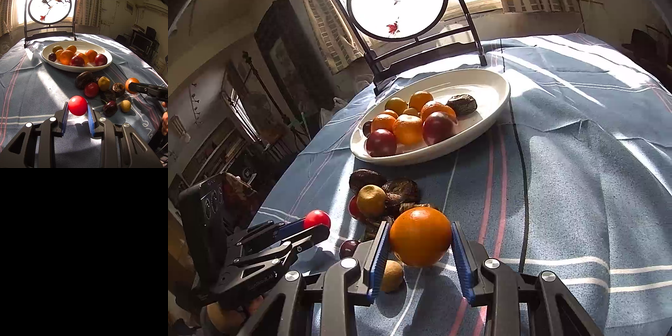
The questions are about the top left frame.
- If you stretched a string from the dark plum at x=110, y=108 straight to the striped blue tablecloth at x=20, y=90, how long would it be?
- 200 millimeters
- Which object has the greater depth, the stand at x=49, y=34 or the point at x=68, y=110?
- The stand at x=49, y=34
- Compared with the white oval plate at x=76, y=69, is the small yellow fruit at x=125, y=106 closer to the camera?
- Yes
- What's the camera-distance offset of the yellowish citrus at x=103, y=83 beyond the dark plum at x=110, y=108?
- 29 millimeters
- What's the distance to the red plum at x=91, y=89 from the camera position?
- 155 millimeters
- depth from camera for the bright red round fruit at x=77, y=106
- 105 millimeters
- Farther one, the point at x=85, y=135 or the point at x=56, y=122?
- The point at x=85, y=135
